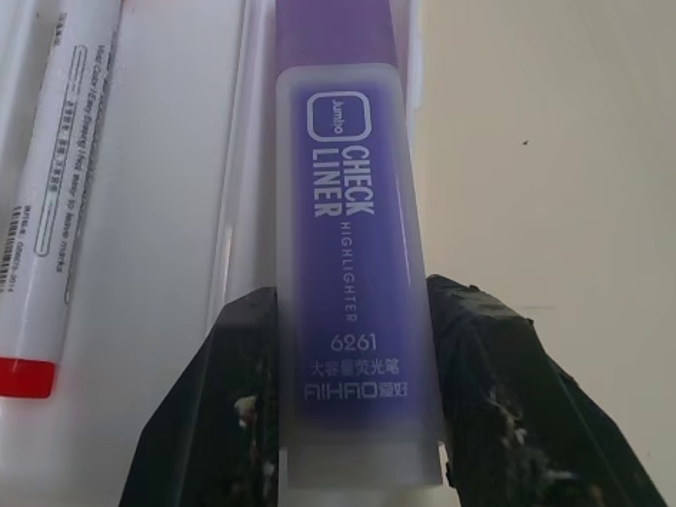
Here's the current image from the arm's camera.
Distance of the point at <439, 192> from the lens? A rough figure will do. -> approximately 13 cm
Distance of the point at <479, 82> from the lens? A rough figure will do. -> approximately 14 cm
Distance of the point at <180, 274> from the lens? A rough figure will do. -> approximately 12 cm
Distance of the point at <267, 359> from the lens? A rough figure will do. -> approximately 7 cm
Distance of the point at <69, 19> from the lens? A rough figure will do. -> approximately 12 cm
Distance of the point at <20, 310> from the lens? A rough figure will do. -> approximately 11 cm
